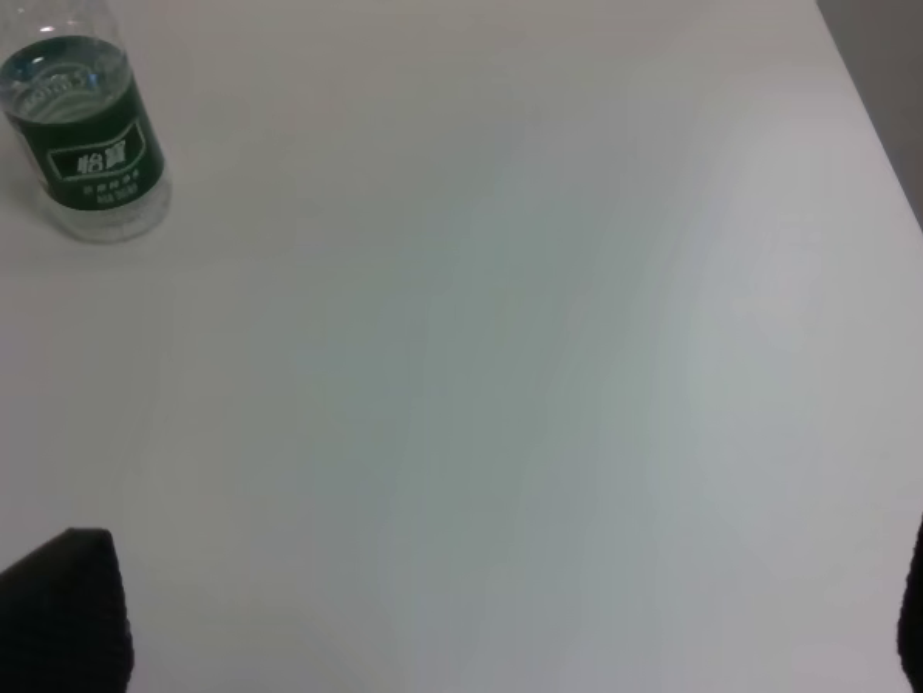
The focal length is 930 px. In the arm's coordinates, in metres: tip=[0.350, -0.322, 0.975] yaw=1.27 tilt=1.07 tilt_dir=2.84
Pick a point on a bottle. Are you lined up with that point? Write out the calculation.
Bottle: pixel (87, 139)
Where the gripper would land, going straight down: below the picture
Error right in the picture ≈ -0.179 m
Error up in the picture ≈ 0.290 m
Picture right, in the arm's axes = (cos(yaw), sin(yaw)) = (cos(1.27), sin(1.27)) = (0.296, 0.955)
Picture up, in the arm's axes = (-sin(yaw), cos(yaw)) = (-0.955, 0.296)
Move = error right × picture right + error up × picture up = -0.179 × (0.296, 0.955) + 0.290 × (-0.955, 0.296) = (-0.330, -0.085) m
New position = tip + move = (0.350, -0.322) + (-0.330, -0.085) = (0.020, -0.407) m
Distance to move = √((-0.330)² + (-0.085)²) = 0.341 m
Lined up (within 0.02 m)? 0.341 ≥ 0.02, so no
